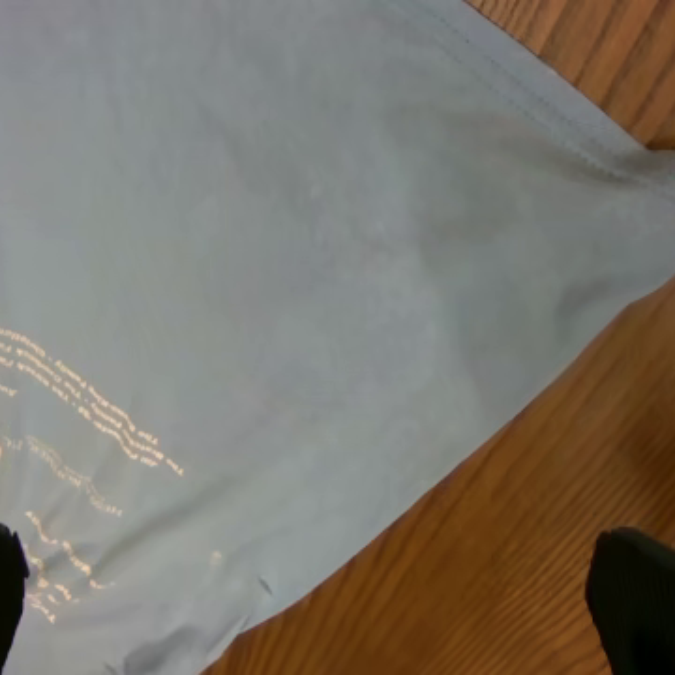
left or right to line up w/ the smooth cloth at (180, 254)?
left
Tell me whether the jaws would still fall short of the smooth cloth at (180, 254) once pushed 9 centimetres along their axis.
yes
